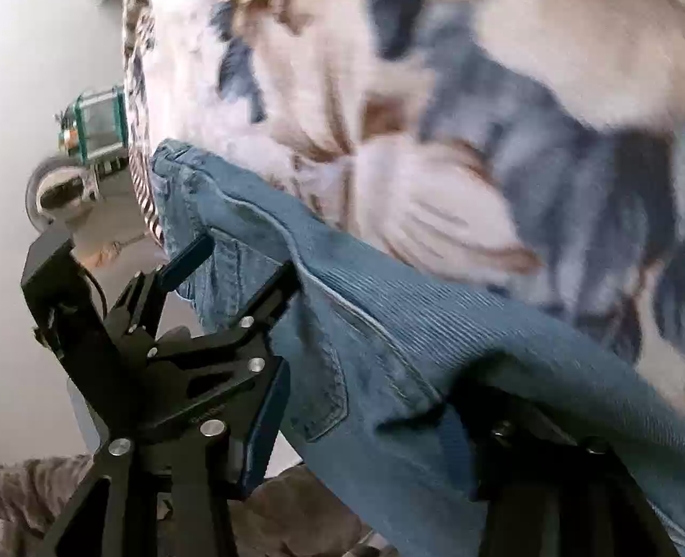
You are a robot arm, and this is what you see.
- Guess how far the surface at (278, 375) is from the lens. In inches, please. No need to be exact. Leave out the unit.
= 4
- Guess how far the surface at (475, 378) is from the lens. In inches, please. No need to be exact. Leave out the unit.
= 3
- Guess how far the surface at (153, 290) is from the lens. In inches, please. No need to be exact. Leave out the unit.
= 7
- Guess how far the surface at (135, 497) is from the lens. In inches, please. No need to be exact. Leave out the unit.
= 2
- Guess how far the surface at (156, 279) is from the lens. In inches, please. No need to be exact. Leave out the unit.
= 7
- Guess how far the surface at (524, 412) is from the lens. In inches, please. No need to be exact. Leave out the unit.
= 3
